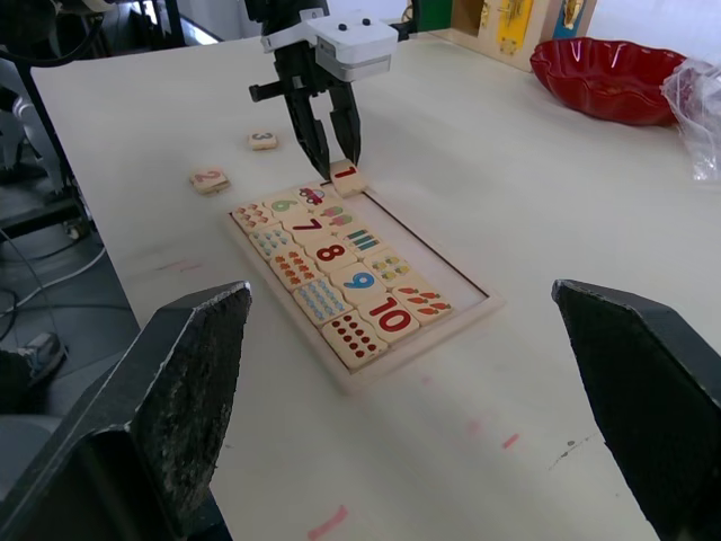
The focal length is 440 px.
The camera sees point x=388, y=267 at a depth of 31 cm.
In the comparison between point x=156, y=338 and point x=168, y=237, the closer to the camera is point x=156, y=338.
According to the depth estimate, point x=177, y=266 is 32 cm from the camera.
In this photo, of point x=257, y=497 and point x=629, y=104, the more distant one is point x=629, y=104.
